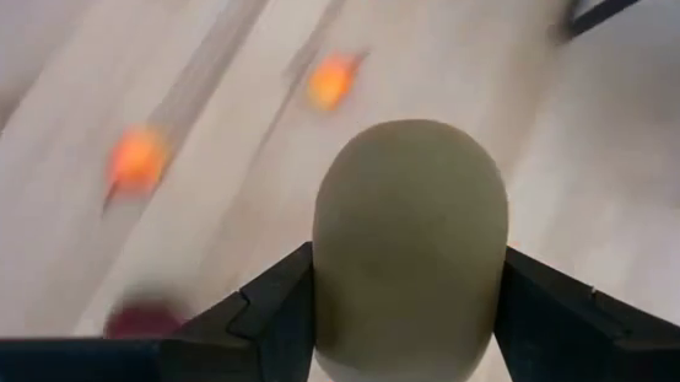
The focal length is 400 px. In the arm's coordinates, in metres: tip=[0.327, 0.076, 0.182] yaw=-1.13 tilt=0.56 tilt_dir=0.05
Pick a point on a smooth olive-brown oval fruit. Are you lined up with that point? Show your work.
Smooth olive-brown oval fruit: at (410, 258)
Where the gripper would land: (397, 256)
Gap right in the image ≈ -0.007 m, ignoring height (the point only appears right of the landing spot because of the viewpoint)
Gap up in the image ≈ 0.000 m
Image right, in the arm's axes = (cos(yaw), sin(yaw)) = (cos(-1.13), sin(-1.13)) = (0.427, -0.904)
Image up, in the arm's axes = (-sin(yaw), cos(yaw)) = (0.904, 0.427)
Move = gap right * image right + gap up * image up = -0.007 * (0.427, -0.904) + 0.000 * (0.904, 0.427) = (-0.003, 0.006) m
New position = tip + move = (0.327, 0.076) + (-0.003, 0.006) = (0.324, 0.082) m
Distance to move = sqrt((-0.003)^2 + 0.006^2) = 0.007 m
Lined up (within 0.02 m)? 0.007 < 0.02, so yes
